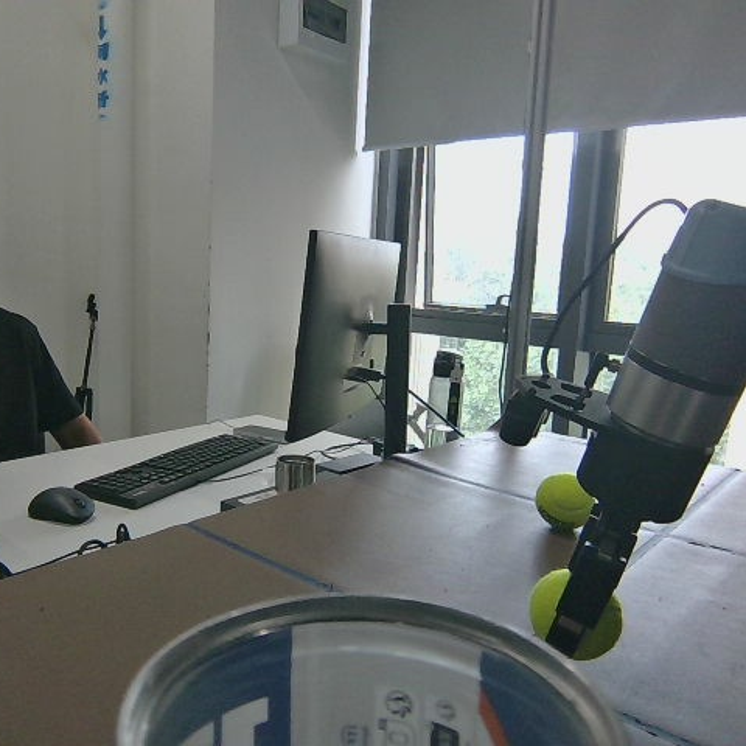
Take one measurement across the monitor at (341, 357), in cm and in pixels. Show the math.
Real size ≈ 32.6 cm
Opposite edges: (335, 431), (353, 237)
Size in the image = √((353 - 335)² + (431 - 237)²) = 195 px
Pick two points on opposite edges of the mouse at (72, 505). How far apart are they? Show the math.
Real size ≈ 9.4 cm
Opposite edges: (32, 501), (94, 508)
Size in the image = √((94 - 32)² + (508 - 501)²) = 62 px
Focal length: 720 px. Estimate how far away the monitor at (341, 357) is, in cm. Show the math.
Depth = focal length · real size / size in the image = 720 · 32.6 / 195 = 120.4 cm
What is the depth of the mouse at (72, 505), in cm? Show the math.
Depth = focal length · real size / size in the image = 720 · 9.4 / 62 = 109.2 cm
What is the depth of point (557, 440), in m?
1.292
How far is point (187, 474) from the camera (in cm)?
129.1
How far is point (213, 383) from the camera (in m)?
2.526
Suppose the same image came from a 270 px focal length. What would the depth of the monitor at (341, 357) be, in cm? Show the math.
Depth = focal length · real size / size in the image = 270 · 32.6 / 195 = 45.1 cm
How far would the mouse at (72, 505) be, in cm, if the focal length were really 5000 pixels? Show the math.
Depth = focal length · real size / size in the image = 5000 · 9.4 / 62 = 758.1 cm
